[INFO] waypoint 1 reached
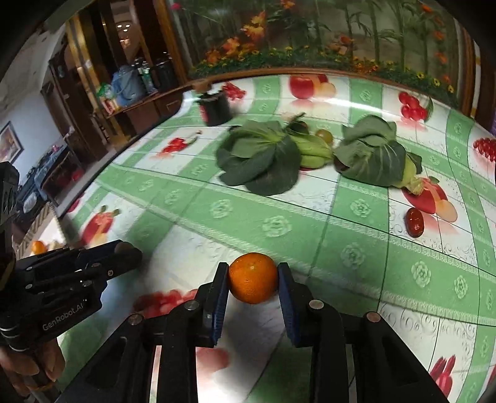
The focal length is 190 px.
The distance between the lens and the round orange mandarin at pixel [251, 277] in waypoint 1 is 10.4 centimetres.
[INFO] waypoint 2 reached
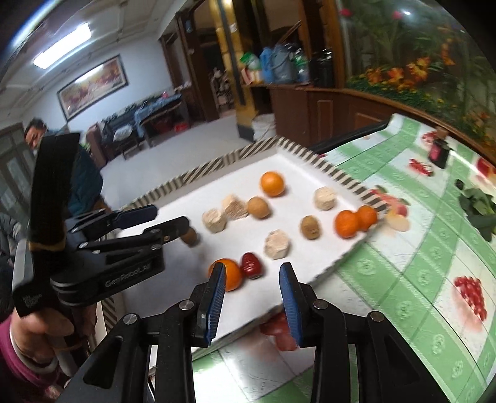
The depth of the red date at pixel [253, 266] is 18.0 centimetres.
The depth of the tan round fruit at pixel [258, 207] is 22.9 centimetres.
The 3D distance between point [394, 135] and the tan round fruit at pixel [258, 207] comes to 48.6 centimetres.
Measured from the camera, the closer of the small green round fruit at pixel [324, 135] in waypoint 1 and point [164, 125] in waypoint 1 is the small green round fruit at pixel [324, 135] in waypoint 1.
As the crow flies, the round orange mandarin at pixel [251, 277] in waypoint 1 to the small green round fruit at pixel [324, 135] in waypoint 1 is 19.4 centimetres.
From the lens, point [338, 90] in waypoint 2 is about 101.0 centimetres away.
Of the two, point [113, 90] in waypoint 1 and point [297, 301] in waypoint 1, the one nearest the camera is point [297, 301] in waypoint 1.
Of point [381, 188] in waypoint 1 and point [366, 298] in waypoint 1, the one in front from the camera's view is point [366, 298] in waypoint 1.
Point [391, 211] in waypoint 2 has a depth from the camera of 22.1 centimetres.
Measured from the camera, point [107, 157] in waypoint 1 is 261.4 centimetres away.
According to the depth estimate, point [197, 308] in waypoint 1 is 7.4 centimetres from the camera.
